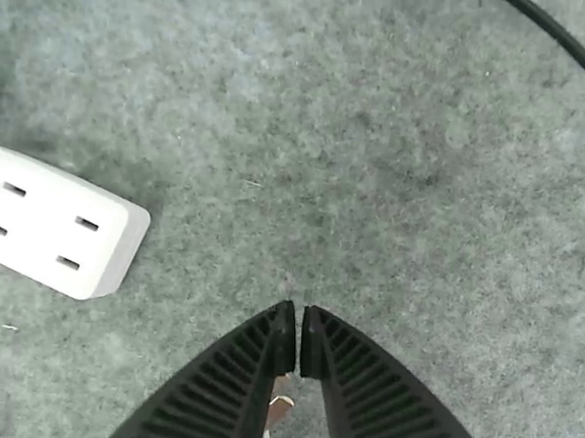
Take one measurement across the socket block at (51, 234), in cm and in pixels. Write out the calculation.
True size: about 3.1 cm
Edge pixels: (31, 278), (79, 177)
Size in pixels = sqrt((79 - 31)^2 + (278 - 177)^2) = 112 px
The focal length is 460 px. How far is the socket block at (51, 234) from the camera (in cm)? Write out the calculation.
Distance = focal length * true size / size in pixels = 460 * 3.1 / 112 = 12.7 cm
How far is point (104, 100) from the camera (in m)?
0.148
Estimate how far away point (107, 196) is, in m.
0.134
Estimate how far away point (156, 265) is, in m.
0.150
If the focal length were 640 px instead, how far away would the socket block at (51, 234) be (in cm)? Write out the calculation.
Distance = focal length * true size / size in pixels = 640 * 3.1 / 112 = 17.7 cm
